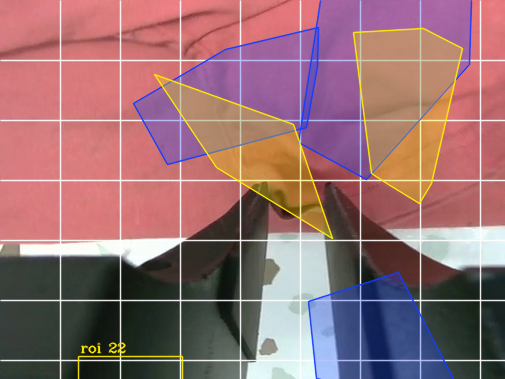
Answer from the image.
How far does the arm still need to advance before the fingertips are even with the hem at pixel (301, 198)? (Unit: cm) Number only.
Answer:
1.4
